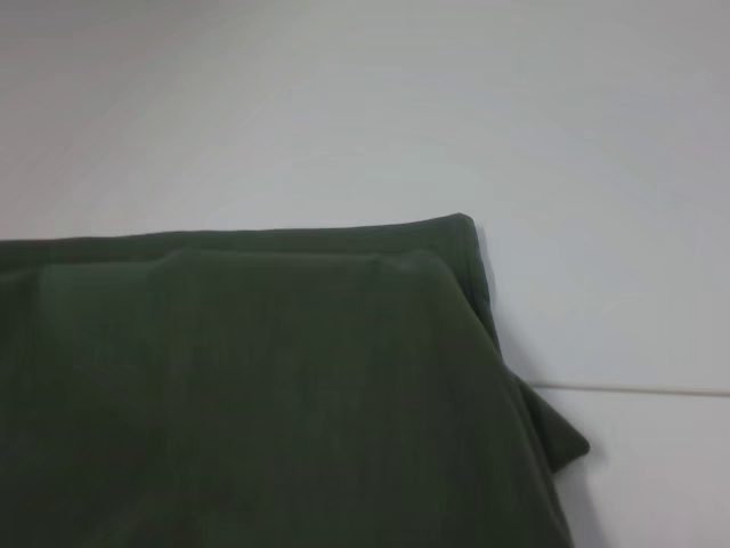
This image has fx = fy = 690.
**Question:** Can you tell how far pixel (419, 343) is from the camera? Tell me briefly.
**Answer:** Close to 11.4 inches.

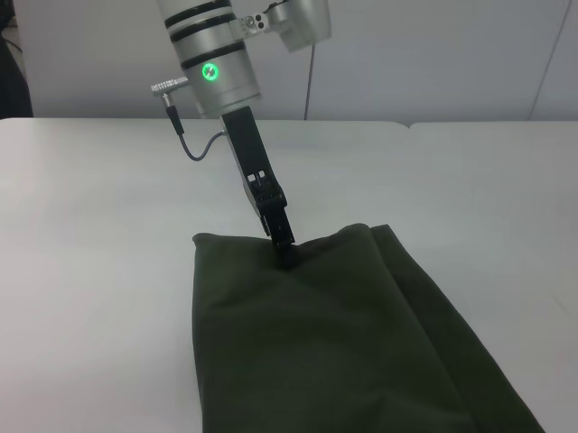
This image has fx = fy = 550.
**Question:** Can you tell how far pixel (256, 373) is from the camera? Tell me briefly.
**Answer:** Close to 16.5 inches.

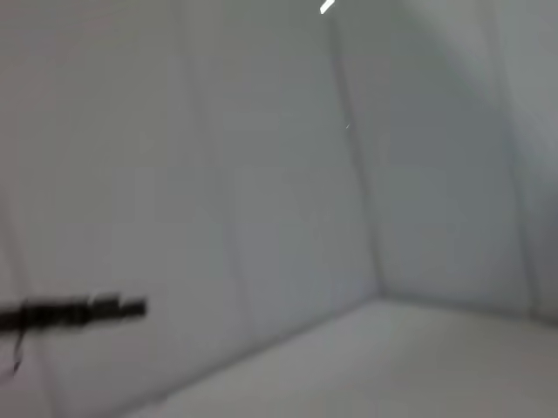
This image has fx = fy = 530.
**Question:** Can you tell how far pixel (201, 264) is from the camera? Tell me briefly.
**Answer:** Close to 39.4 inches.

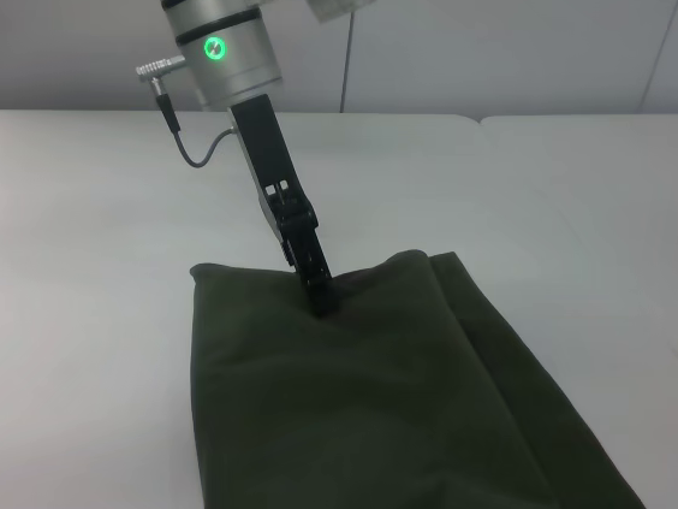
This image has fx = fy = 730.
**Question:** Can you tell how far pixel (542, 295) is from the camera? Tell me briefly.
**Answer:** Close to 22.9 inches.

